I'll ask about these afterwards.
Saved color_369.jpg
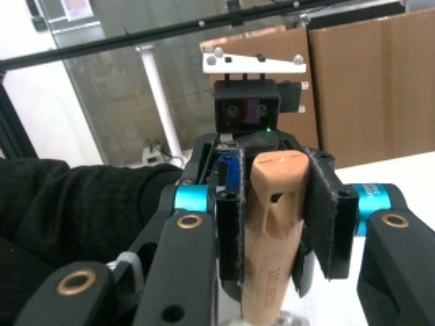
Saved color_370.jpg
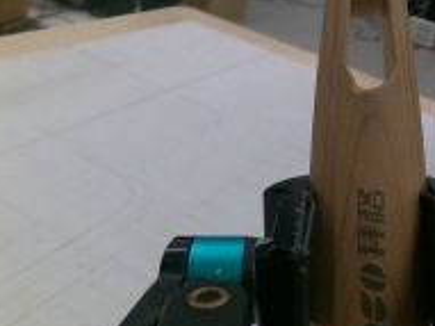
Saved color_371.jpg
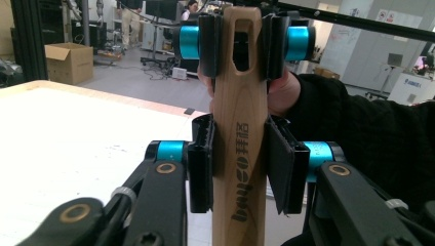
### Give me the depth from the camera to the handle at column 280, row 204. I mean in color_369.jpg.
~0.09 meters

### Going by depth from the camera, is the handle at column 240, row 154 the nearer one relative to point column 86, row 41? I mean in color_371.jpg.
yes

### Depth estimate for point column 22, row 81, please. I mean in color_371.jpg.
~1.90 meters

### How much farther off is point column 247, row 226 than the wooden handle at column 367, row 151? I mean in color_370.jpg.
~0.25 meters

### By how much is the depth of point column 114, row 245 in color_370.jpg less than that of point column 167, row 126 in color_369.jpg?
1.83 meters

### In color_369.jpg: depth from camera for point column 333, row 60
~1.57 meters

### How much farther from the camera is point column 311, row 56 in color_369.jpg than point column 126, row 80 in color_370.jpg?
1.14 meters

